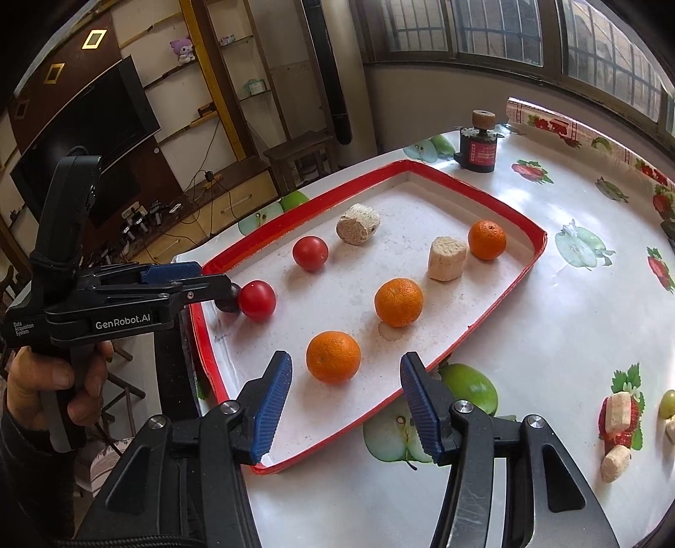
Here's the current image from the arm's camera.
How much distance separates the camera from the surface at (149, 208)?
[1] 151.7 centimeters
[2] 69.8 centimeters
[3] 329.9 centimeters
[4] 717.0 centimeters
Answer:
[1] 151.7 centimeters
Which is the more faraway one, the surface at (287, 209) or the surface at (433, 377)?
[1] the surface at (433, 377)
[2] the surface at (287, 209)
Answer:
[2] the surface at (287, 209)
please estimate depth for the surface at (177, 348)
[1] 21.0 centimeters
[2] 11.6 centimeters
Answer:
[1] 21.0 centimeters
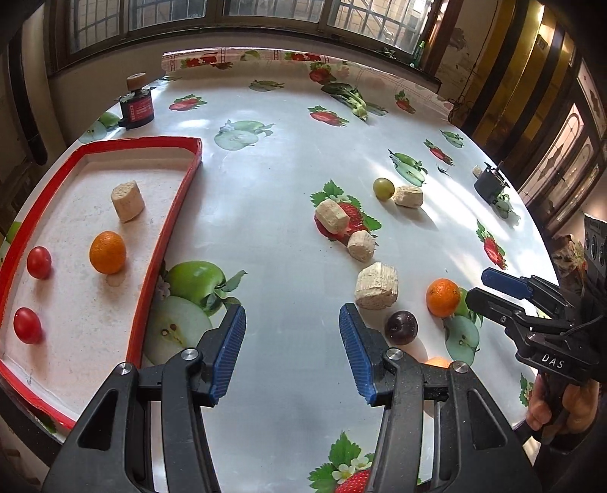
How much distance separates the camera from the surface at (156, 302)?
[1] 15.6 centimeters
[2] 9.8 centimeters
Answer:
[1] 15.6 centimeters
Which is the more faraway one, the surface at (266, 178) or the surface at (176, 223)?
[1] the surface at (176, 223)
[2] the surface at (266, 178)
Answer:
[2] the surface at (266, 178)
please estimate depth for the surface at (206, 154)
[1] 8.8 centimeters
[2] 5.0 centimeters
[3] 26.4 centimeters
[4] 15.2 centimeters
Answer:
[3] 26.4 centimeters
